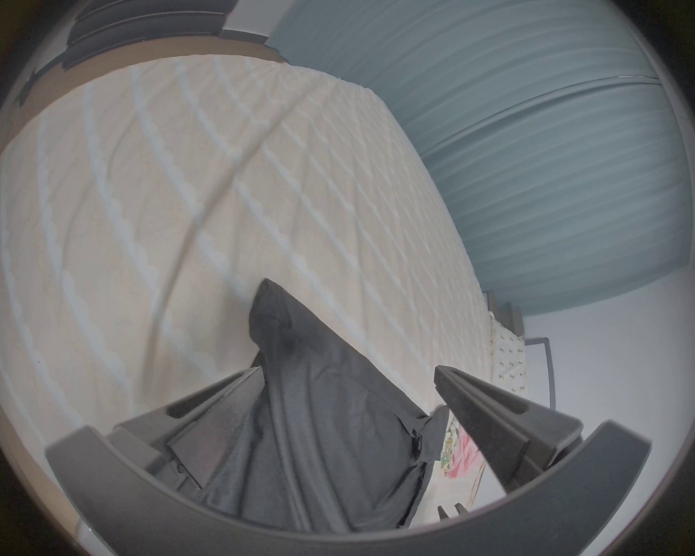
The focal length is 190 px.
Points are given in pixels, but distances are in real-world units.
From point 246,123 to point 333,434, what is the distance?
1.481ft

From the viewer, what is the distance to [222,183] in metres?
0.18

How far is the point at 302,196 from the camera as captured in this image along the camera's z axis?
0.846 ft

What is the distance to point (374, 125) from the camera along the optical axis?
54.7 cm

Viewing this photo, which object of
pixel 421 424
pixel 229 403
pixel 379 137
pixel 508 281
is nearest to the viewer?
pixel 229 403

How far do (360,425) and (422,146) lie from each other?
1.41m

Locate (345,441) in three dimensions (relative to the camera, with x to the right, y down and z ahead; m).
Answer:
(-0.003, 0.221, 0.204)

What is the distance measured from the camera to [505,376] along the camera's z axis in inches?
34.60

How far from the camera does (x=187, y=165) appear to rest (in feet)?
0.50

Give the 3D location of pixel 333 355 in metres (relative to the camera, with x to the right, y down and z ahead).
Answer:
(-0.017, 0.097, 0.224)

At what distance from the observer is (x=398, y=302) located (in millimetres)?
366

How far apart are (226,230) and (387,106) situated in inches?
53.94

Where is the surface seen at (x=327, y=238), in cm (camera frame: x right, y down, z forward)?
(-2.9, -5.8, 27.3)

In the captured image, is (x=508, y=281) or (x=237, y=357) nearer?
(x=237, y=357)

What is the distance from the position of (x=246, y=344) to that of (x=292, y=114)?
1.296 feet

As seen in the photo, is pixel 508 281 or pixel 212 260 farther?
pixel 508 281

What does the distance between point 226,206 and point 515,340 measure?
1.79 metres

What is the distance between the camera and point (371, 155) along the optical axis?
451mm

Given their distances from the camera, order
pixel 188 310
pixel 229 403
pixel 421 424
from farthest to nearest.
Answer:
1. pixel 421 424
2. pixel 188 310
3. pixel 229 403

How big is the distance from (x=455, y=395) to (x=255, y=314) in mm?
180

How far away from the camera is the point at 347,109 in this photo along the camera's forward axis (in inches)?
17.47

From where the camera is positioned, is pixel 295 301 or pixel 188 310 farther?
pixel 295 301

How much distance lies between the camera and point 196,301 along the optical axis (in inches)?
5.64
